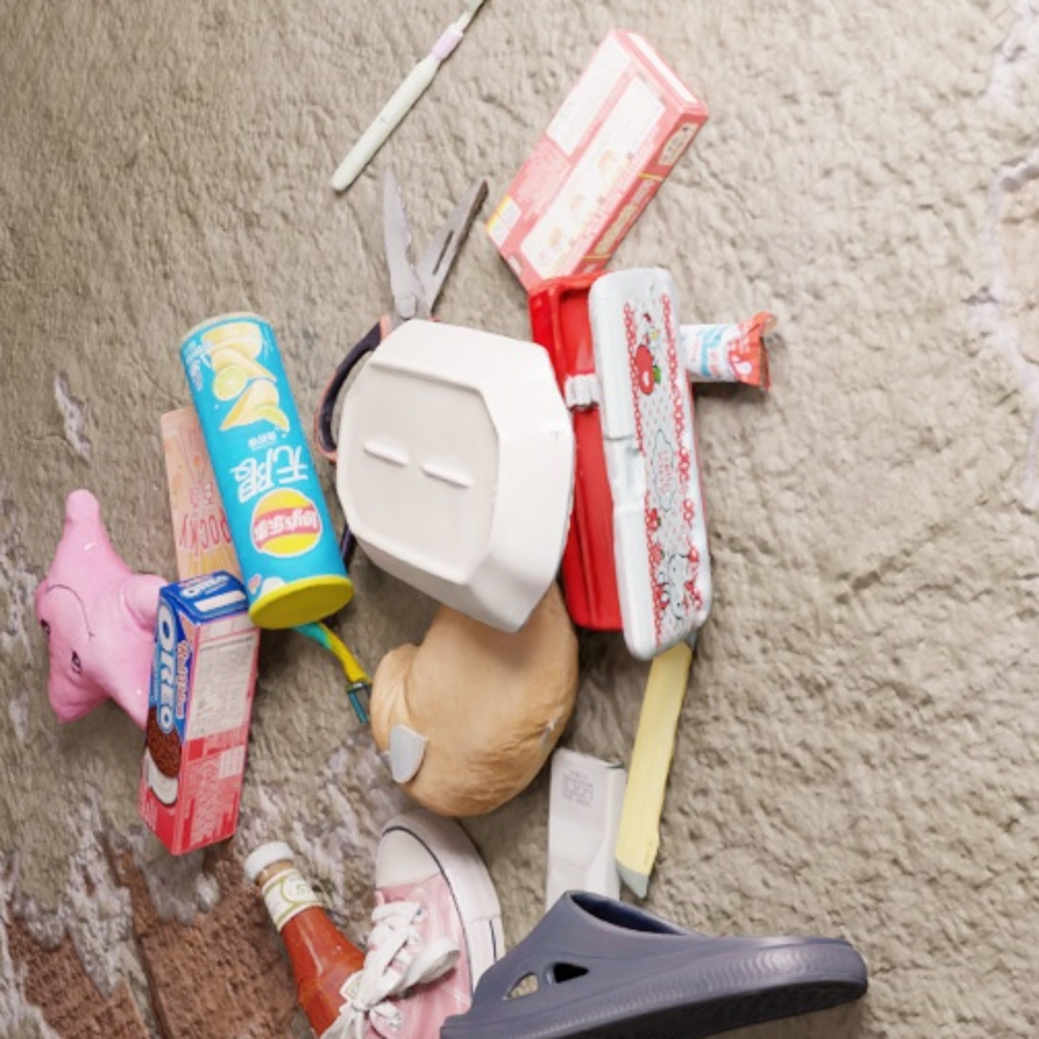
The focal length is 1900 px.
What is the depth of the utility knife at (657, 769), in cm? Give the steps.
Edge pixels: (677, 642), (633, 896)
True size parallel to the image plane ≈ 14.5 cm
Size in pixels = √((677 - 633)² + (896 - 642)²) = 258 px
Depth = focal length × true size / size in pixels = 1900 × 14.5 / 258 = 106.8 cm
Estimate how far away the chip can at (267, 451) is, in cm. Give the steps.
Edge pixels: (219, 317), (307, 623)
True size parallel to the image plane ≈ 21.7 cm
Size in pixels = √((307 - 219)² + (623 - 317)²) = 318 px
Depth = focal length × true size / size in pixels = 1900 × 21.7 / 318 = 129.7 cm
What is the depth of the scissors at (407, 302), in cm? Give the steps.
Edge pixels: (399, 186), (326, 454)
True size parallel to the image plane ≈ 17.7 cm
Size in pixels = √((399 - 326)² + (454 - 186)²) = 278 px
Depth = focal length × true size / size in pixels = 1900 × 17.7 / 278 = 121.0 cm
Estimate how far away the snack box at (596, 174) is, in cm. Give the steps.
Edge pixels: (664, 61), (521, 285)
True size parallel to the image plane ≈ 15.3 cm
Size in pixels = √((664 - 521)² + (285 - 61)²) = 266 px
Depth = focal length × true size / size in pixels = 1900 × 15.3 / 266 = 109.3 cm
